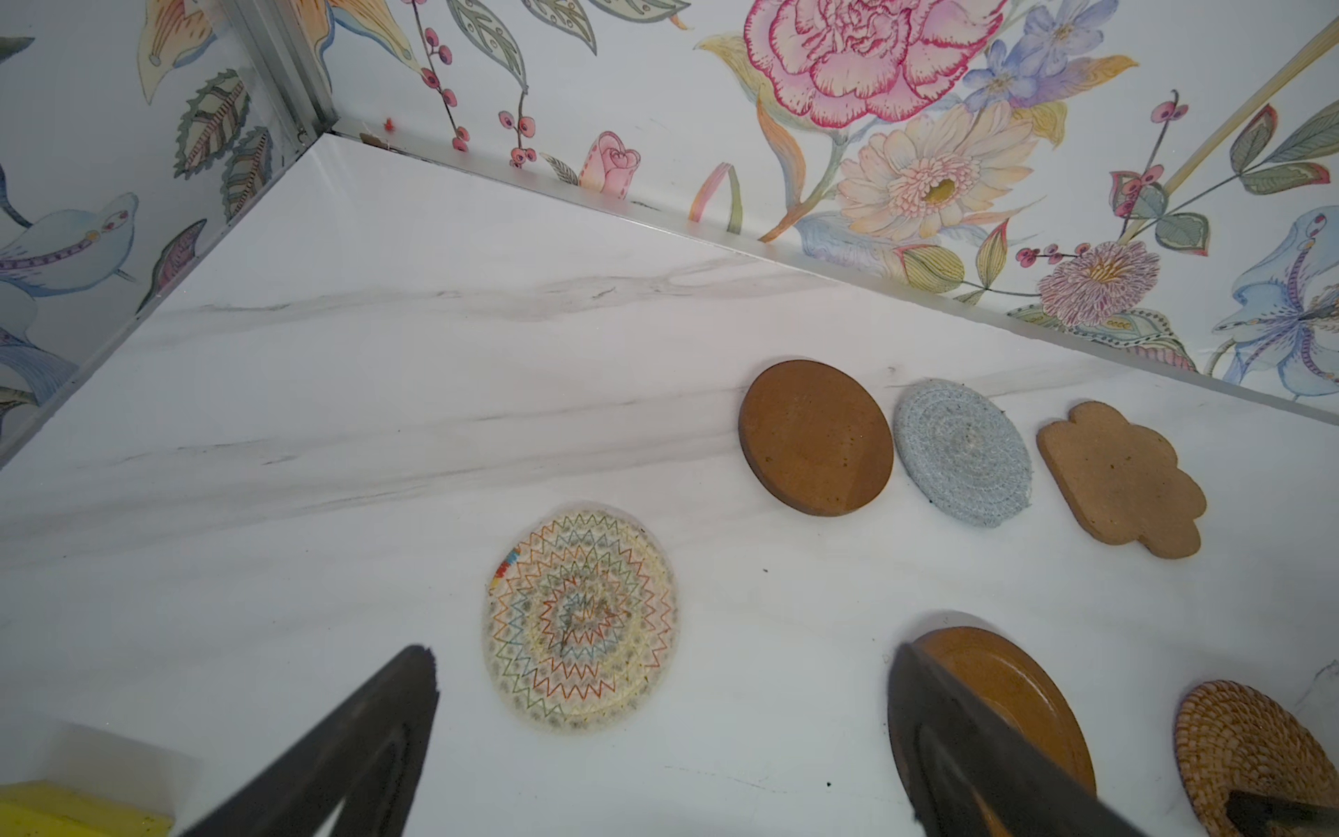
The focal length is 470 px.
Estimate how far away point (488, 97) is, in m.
0.395
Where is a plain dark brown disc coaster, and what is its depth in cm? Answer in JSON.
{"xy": [815, 436], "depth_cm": 31.8}
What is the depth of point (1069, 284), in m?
0.425
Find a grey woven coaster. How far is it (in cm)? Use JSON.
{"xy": [961, 453], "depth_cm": 33.7}
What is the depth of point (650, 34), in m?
0.337
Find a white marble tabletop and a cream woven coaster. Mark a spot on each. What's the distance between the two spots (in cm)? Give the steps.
White marble tabletop: at (362, 436), depth ≈ 28.3 cm
Cream woven coaster: at (579, 619), depth ≈ 25.1 cm
Gap in the image plane ≈ 16.3 cm
Depth gap = 28.3 − 25.1 = 3.2 cm
Straight-line distance = √(gap in the image plane² + depth gap²) = √(16.3² + 3.2²) = 16.6 cm
